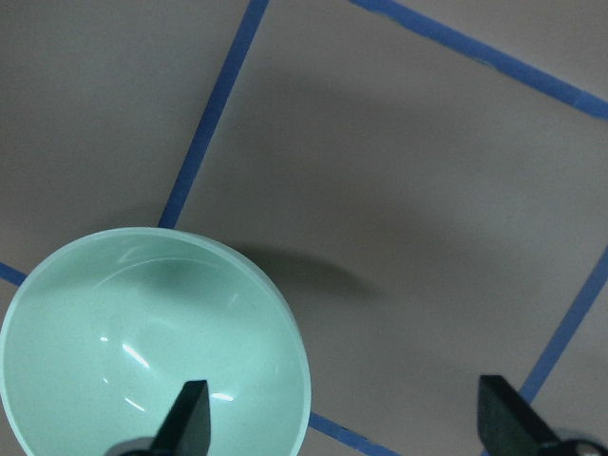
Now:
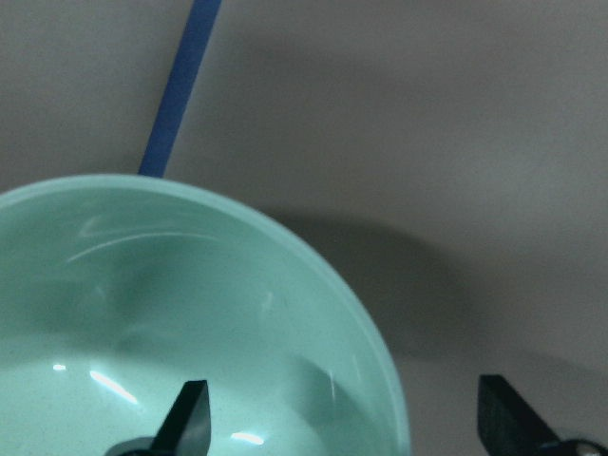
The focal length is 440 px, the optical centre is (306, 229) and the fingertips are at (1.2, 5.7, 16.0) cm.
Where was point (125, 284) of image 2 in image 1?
[148, 290]
